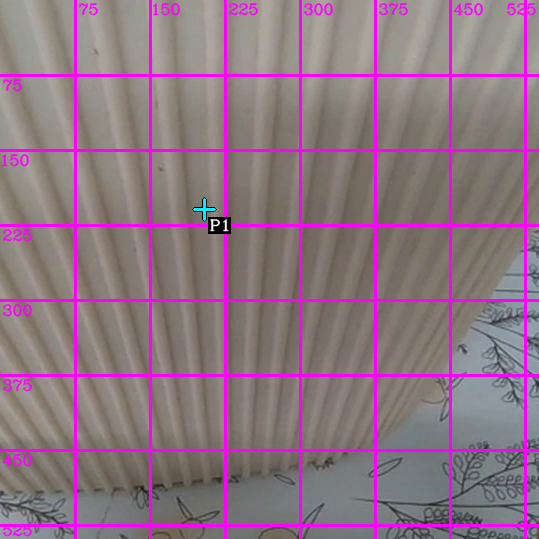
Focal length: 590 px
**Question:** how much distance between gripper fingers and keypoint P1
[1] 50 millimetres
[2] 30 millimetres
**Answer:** [1] 50 millimetres

